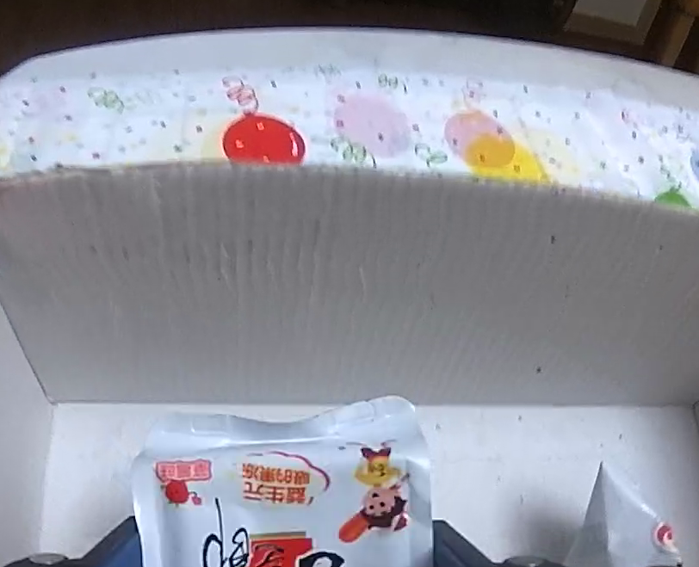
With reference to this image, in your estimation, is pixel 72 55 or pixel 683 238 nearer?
pixel 683 238

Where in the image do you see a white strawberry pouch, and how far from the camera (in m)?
(288,553), 0.130 m

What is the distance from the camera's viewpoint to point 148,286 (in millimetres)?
175

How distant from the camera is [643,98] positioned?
41.6 cm

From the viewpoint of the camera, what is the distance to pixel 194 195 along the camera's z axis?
0.153 meters

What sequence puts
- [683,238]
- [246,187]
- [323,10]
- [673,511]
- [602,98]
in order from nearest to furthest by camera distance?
[246,187]
[683,238]
[673,511]
[602,98]
[323,10]

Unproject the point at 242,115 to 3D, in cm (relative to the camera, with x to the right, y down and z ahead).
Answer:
(-5.5, -9.0, 33.2)

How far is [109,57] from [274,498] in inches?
12.53

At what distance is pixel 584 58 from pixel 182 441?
0.419 meters

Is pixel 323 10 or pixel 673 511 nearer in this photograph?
pixel 673 511

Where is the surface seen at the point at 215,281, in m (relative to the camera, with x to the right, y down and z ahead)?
(-0.037, -0.001, 0.177)

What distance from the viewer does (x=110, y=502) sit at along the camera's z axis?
199mm

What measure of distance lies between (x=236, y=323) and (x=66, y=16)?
1903 mm

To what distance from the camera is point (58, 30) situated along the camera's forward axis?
164.7 centimetres

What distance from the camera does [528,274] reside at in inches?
7.28

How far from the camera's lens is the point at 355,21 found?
1.764 m

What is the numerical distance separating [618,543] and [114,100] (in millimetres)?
319

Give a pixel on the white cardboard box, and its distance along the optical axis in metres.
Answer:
(392, 278), 0.182 metres

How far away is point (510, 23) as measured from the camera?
68.96 inches
